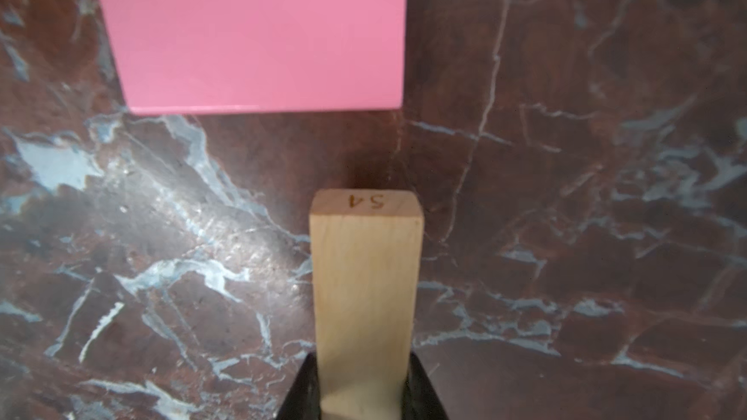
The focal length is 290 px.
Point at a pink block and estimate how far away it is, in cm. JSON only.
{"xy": [244, 28], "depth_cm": 5.8}
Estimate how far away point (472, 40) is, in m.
0.074
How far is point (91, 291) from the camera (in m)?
0.095
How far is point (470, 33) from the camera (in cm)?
7.3
